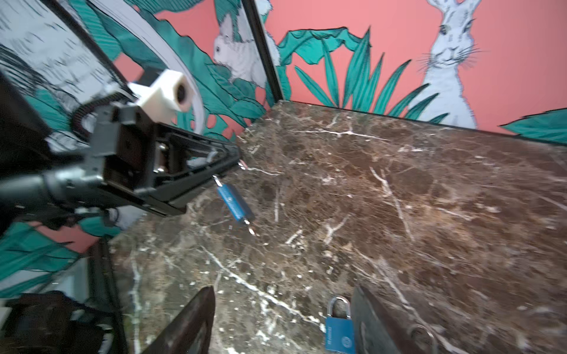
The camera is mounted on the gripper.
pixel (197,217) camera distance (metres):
0.497
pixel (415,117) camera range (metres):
0.506
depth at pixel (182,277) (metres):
0.397
